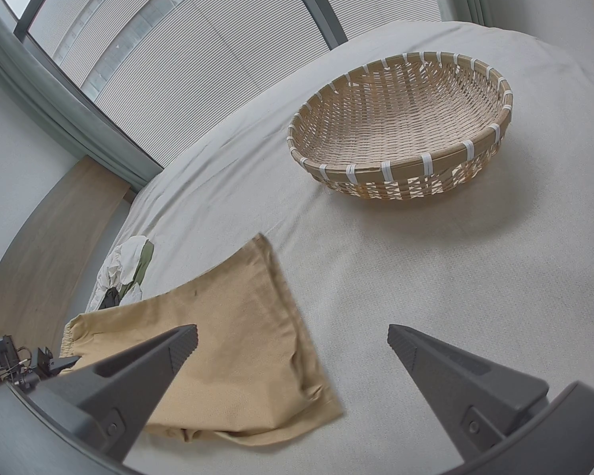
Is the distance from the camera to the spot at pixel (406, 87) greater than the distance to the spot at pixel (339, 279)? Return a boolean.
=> True
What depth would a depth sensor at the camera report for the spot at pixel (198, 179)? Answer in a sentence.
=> Along the camera's viewing axis, the spot at pixel (198, 179) is 59.5 centimeters out.
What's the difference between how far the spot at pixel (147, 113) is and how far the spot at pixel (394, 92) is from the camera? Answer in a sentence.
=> Along the optical axis, the spot at pixel (147, 113) is offset behind the spot at pixel (394, 92) by 68.5 centimeters.
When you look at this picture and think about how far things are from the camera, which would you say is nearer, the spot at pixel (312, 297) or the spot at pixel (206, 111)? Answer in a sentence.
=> Of the spot at pixel (312, 297) and the spot at pixel (206, 111), the shallower in depth is the spot at pixel (312, 297).
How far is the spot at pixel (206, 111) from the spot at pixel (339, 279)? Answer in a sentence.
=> The estimated distance from the spot at pixel (339, 279) to the spot at pixel (206, 111) is 129.5 centimeters.
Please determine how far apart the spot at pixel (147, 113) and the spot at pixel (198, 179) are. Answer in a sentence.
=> Going straight from the spot at pixel (147, 113) to the spot at pixel (198, 179) covers 92.2 centimeters.
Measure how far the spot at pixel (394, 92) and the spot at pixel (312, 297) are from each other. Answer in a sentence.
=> The distance from the spot at pixel (394, 92) to the spot at pixel (312, 297) is 34.3 centimeters.
